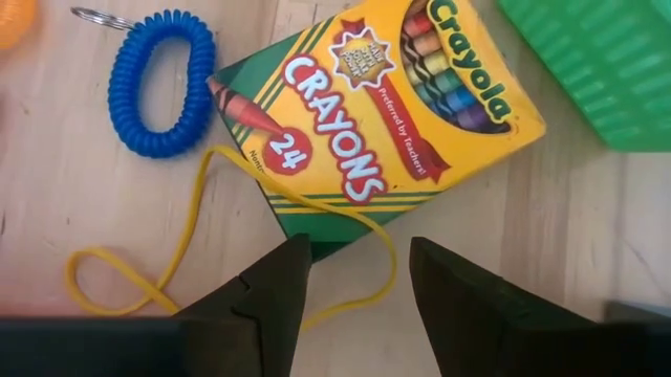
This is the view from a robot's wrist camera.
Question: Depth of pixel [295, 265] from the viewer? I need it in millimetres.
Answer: It's about 85 millimetres away.

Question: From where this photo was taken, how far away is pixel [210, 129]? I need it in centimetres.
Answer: Approximately 13.9 centimetres.

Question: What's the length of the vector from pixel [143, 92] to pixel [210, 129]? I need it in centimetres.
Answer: approx 3.2 centimetres

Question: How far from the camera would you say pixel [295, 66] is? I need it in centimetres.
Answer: Close to 11.5 centimetres.

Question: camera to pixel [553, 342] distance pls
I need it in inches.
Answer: It's about 1.9 inches away.

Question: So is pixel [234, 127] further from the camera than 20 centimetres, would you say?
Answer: No.

